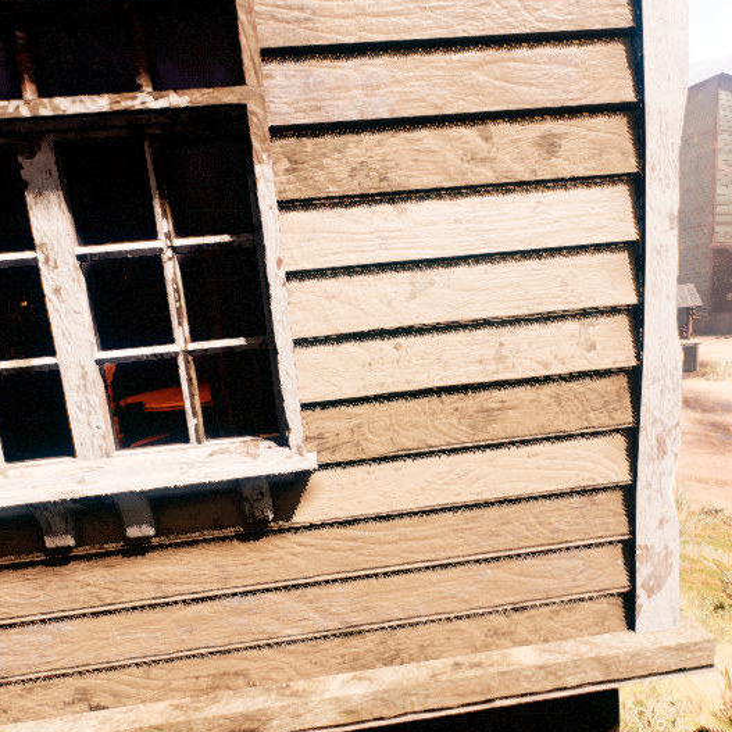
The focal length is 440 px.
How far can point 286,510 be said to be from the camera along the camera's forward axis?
1.50 meters

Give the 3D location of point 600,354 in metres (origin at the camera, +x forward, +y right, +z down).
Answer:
(1.60, 0.81, -0.03)

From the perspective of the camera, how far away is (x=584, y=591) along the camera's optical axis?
1.68m

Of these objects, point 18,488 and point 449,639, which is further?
point 449,639

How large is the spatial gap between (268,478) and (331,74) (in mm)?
1273

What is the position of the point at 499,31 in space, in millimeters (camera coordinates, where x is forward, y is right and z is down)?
(1444, 403, -1020)

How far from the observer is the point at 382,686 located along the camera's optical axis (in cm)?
151

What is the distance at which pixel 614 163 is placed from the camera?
154 centimetres

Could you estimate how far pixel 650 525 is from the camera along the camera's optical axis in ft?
5.46

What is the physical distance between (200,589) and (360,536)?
586mm

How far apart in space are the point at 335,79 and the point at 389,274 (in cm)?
60

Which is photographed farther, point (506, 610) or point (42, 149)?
point (506, 610)

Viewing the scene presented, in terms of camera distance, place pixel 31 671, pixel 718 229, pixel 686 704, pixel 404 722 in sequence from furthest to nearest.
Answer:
pixel 718 229 → pixel 686 704 → pixel 404 722 → pixel 31 671

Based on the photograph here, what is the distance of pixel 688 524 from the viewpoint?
4.23 metres

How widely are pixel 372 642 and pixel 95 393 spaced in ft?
4.34

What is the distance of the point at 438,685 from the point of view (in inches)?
60.3

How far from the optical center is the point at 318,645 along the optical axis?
1574mm

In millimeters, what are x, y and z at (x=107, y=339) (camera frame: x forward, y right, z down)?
(12456, -7442, -737)

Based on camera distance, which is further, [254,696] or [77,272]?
[254,696]

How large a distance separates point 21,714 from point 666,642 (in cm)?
234

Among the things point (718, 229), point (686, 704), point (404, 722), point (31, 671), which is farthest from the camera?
point (718, 229)

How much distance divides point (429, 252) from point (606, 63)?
0.81 metres

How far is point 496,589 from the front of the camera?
5.36ft
